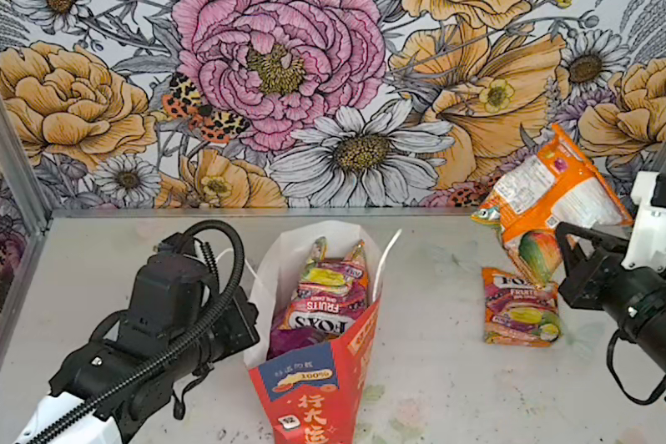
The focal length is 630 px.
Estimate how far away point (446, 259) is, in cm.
116.4
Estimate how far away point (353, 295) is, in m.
0.850
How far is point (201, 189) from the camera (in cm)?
124.1
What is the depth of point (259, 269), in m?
0.810
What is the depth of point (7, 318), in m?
1.142
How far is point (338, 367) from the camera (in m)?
0.759
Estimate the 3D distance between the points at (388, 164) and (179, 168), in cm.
39.6
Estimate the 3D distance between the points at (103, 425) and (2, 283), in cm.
76.4
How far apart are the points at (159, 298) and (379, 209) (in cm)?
77.9
